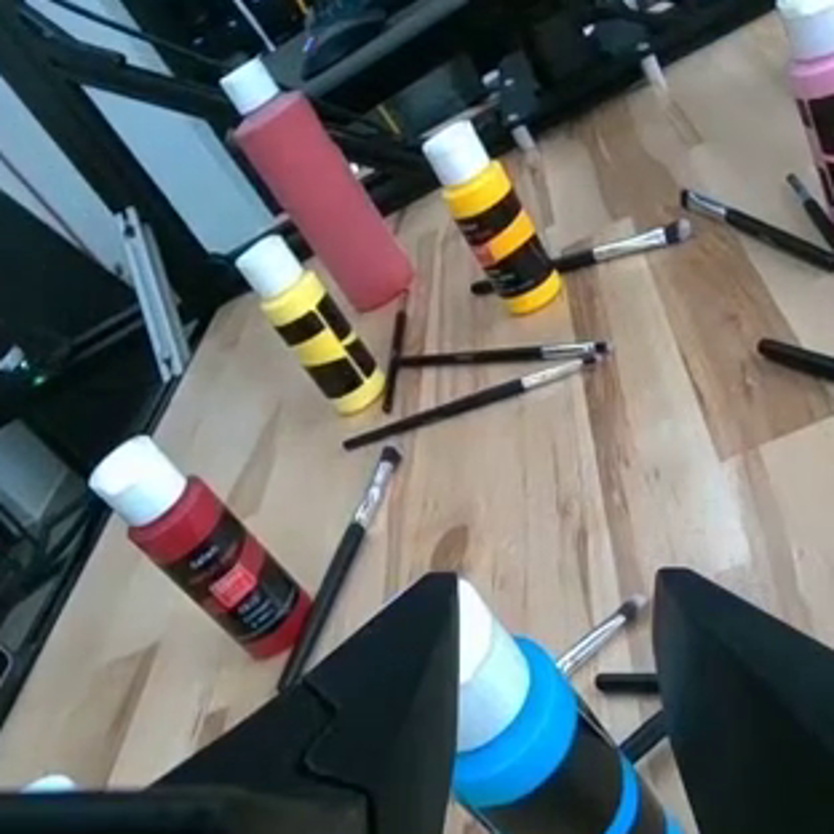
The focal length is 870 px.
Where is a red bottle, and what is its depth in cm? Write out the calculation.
Pixel: (284, 140)
Endpoints: (238, 71), (389, 298)
Apparent size = sqrt((389 - 238)^2 + (298 - 71)^2) = 273 px
Physical size: about 16.2 cm
Distance = focal length * physical size / apparent size = 870 * 16.2 / 273 = 51.6 cm
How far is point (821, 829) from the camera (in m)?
0.07
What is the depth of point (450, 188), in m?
0.43
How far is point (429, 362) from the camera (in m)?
0.48
